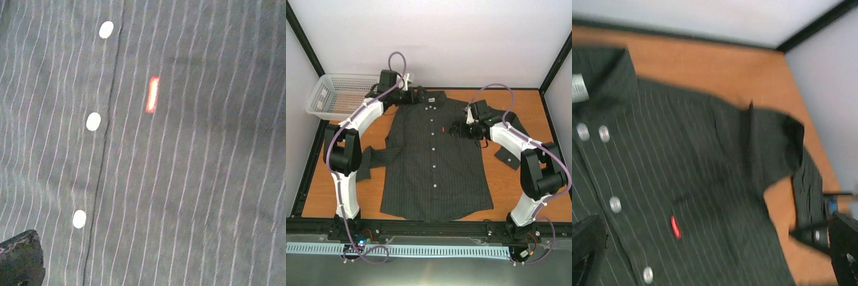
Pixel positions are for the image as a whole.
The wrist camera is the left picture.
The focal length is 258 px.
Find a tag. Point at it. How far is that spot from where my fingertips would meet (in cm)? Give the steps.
Where the fingertips would meet: at (168, 244), depth ≈ 9.6 cm
Tag: at (152, 94), depth ≈ 20.2 cm
Ahead = object depth - fingertip depth = 20.2 - 9.6 = 10.6 cm
Right of the fingertips ≈ -1.1 cm
Down from the fingertips ≈ -8.1 cm
Total distance = √(ahead² + right² + down²) = √(10.6² + (-1.1)² + (-8.1)²) = 13.4 cm
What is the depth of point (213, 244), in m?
0.18
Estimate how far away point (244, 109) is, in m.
0.17
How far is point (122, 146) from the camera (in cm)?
21.0
